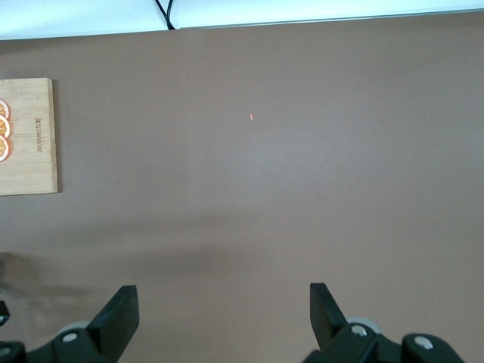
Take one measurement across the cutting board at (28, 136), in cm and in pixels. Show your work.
Real size ≈ 23.5 cm
Opposite edges: (28, 79), (28, 193)
Size in pixels = 193 − 79 = 114 px
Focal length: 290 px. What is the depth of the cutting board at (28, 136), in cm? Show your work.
Depth = focal length × real size ÷ size in pixels = 290 × 23.5 ÷ 114 = 59.8 cm
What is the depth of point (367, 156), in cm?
60.9
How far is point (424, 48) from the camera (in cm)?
60.5
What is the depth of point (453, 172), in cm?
60.9
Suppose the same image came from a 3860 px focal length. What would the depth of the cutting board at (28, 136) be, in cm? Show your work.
Depth = focal length × real size ÷ size in pixels = 3860 × 23.5 ÷ 114 = 795.7 cm
